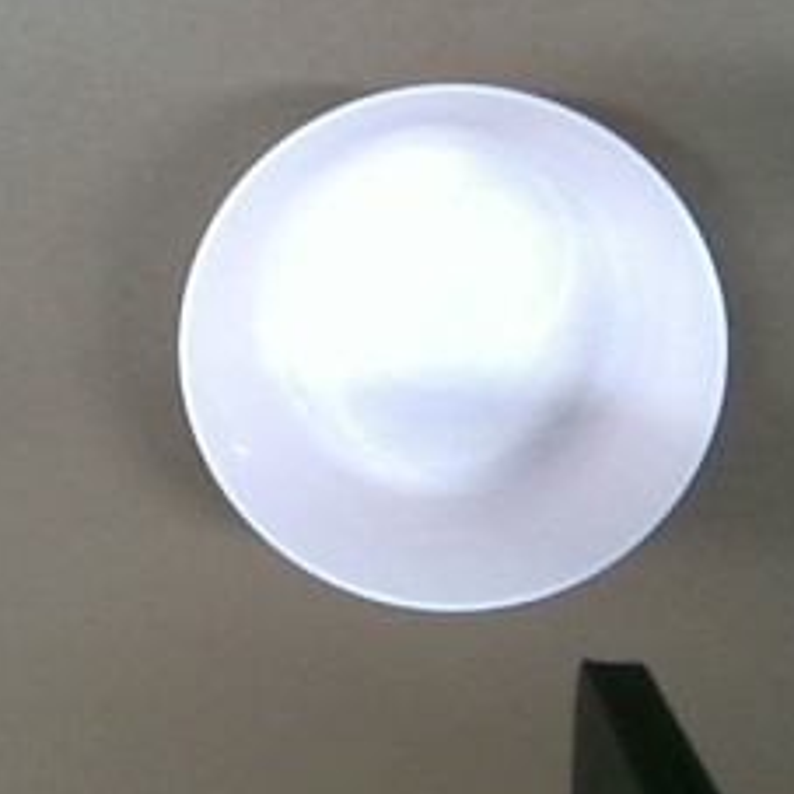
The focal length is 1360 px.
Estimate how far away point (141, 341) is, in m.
0.351
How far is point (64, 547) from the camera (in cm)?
36.2
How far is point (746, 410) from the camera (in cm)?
34.1
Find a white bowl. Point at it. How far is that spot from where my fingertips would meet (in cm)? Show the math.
Where the fingertips would meet: at (177, 737), depth ~ 16.4 cm
White bowl: at (456, 313), depth ~ 33.9 cm
Forward = object depth - fingertip depth = 33.9 - 16.4 = 17.5 cm
Right of the fingertips ~ 5.9 cm
Down from the fingertips ~ -4.0 cm
Total distance = sqrt(forward**2 + right**2 + down**2) = sqrt(17.5**2 + 5.9**2 + (-4.0)**2) = 18.9 cm
